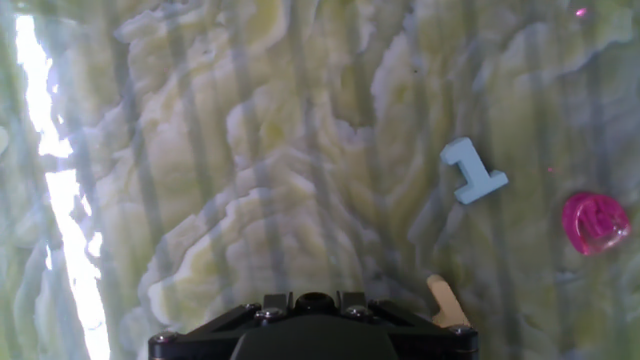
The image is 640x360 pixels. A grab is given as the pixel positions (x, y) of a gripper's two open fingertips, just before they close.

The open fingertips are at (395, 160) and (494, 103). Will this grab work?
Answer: No

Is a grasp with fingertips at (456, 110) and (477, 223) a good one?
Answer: Yes

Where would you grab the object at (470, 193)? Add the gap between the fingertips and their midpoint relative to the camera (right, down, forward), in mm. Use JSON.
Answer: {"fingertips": [[464, 116], [468, 218]], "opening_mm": 72, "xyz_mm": [101, -5, 317]}

